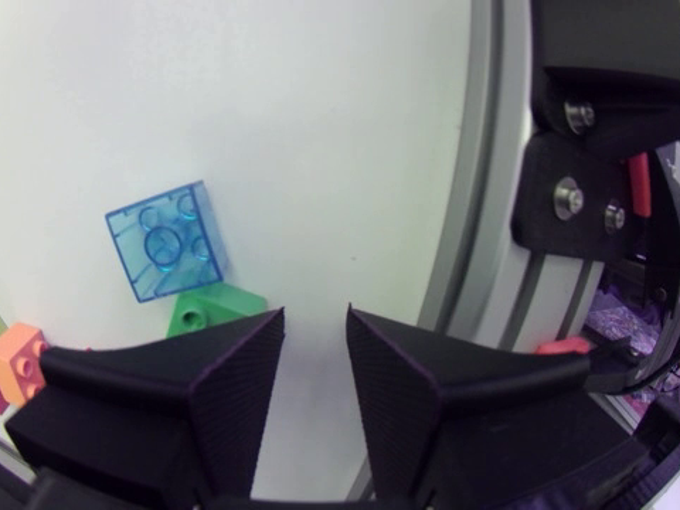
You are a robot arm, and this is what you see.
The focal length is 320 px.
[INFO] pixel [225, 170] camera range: 4 inches
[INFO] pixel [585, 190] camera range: 4 inches
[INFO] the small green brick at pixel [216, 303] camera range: 4 inches
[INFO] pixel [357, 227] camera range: 5 inches
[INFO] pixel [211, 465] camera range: 2 inches
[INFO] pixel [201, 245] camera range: 4 inches
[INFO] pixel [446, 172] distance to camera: 5 inches
